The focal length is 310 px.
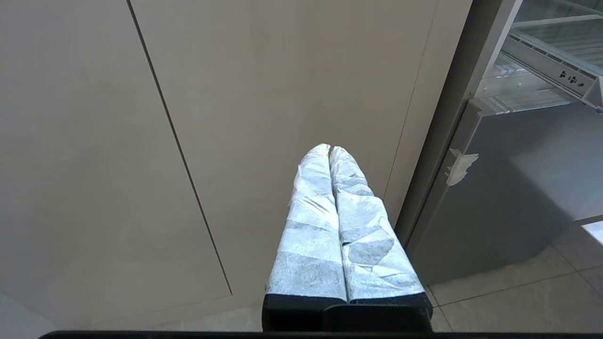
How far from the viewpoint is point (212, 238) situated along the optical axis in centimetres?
71.8

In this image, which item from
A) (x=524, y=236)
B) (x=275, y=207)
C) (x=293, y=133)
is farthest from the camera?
(x=524, y=236)

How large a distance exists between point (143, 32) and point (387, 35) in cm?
35.1

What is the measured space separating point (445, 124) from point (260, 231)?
0.489m

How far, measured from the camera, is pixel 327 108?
0.550m

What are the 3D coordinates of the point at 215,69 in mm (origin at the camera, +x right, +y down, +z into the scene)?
(-117, -147, 446)

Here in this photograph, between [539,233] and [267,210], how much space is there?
93.5 centimetres

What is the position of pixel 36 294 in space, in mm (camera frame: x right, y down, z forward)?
(-576, 274, 685)

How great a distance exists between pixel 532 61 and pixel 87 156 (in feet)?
2.483

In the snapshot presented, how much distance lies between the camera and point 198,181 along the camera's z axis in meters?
0.585

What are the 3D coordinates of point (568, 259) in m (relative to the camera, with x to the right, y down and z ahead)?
(1.043, 0.339, 1.157)

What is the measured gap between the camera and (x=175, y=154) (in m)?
0.527

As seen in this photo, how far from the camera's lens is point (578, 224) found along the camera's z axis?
1.260 meters

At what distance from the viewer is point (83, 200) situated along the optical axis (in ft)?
1.767

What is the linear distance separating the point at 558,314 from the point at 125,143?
1.384 meters

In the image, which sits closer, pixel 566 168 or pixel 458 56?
pixel 458 56

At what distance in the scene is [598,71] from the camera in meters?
0.440

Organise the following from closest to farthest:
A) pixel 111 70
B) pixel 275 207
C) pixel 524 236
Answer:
pixel 111 70
pixel 275 207
pixel 524 236

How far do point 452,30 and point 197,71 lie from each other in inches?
16.66

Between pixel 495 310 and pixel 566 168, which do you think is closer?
pixel 566 168

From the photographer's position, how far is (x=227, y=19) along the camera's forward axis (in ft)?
1.322

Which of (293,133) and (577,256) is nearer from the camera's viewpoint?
(293,133)

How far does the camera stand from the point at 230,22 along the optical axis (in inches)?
16.00
